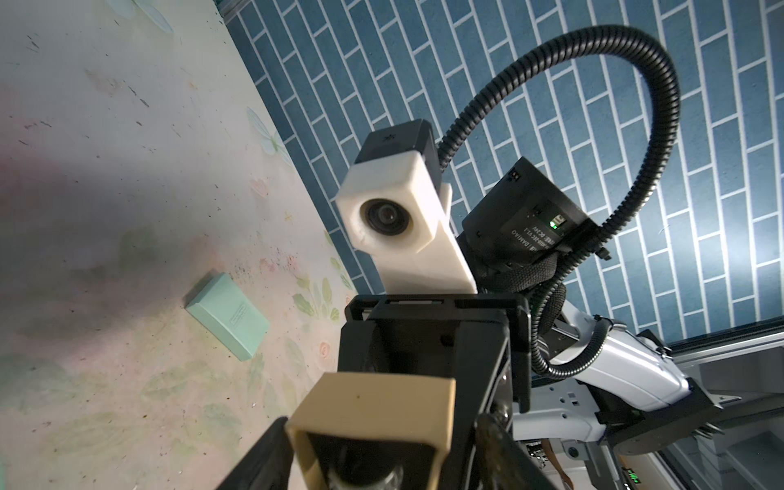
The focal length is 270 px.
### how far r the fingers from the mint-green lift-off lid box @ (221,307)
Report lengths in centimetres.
25.1

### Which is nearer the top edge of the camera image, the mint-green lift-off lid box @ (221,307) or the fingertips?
the mint-green lift-off lid box @ (221,307)

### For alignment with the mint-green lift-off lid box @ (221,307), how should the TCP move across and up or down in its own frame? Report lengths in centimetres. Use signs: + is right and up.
(-16.6, -7.8)

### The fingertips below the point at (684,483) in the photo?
no

